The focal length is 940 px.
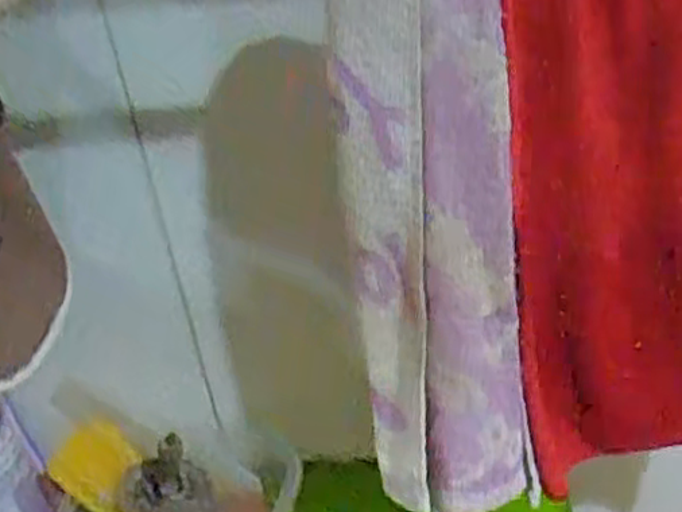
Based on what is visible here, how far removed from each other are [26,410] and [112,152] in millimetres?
213

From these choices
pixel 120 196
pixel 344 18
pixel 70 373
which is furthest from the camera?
pixel 70 373

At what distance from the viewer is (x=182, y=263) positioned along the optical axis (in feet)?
2.126

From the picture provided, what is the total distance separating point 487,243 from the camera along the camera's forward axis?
1.568ft

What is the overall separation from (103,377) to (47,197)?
139 mm

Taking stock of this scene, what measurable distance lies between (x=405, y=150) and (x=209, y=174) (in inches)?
7.17

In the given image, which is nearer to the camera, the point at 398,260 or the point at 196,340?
the point at 398,260

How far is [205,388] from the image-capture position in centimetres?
69.7

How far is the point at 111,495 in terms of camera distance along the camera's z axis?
2.152 feet

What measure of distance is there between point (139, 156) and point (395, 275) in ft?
0.657

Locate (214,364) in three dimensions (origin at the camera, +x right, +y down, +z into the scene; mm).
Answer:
(-90, 79, 688)

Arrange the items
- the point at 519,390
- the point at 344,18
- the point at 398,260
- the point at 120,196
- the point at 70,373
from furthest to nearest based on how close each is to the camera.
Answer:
the point at 70,373 → the point at 120,196 → the point at 519,390 → the point at 398,260 → the point at 344,18

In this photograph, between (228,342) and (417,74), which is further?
(228,342)

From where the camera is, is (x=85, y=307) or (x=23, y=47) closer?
(x=23, y=47)

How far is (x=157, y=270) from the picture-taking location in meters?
0.654

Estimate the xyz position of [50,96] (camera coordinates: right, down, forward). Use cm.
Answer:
(-17.0, -9.3, 58.9)

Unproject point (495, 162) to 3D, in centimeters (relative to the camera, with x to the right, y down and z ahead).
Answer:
(7.5, -4.5, 45.8)

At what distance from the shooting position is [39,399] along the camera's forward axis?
69.6 cm

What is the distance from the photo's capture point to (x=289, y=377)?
68.5 centimetres

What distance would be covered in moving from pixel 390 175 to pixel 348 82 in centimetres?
4.8

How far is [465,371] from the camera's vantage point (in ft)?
1.671

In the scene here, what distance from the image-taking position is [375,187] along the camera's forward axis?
1.544 feet

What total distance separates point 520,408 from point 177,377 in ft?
0.886
